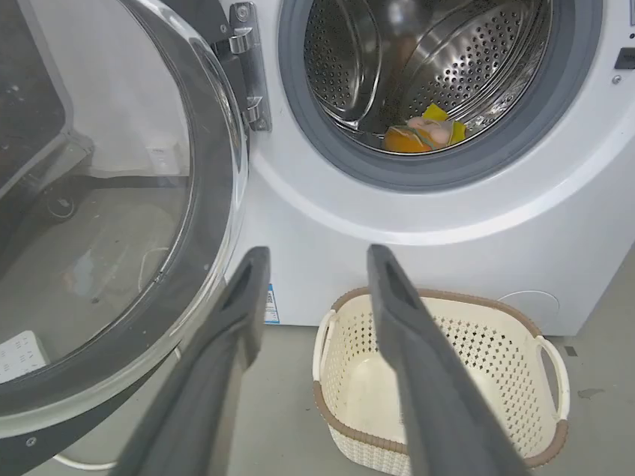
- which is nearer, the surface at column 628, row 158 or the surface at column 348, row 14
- Should be the surface at column 628, row 158.
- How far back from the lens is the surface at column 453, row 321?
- 58.6cm, roughly.
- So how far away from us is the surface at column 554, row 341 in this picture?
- Estimated at 65.8cm.
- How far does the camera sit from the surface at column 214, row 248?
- Somewhere near 32.5cm.
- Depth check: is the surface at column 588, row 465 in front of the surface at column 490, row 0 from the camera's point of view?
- yes
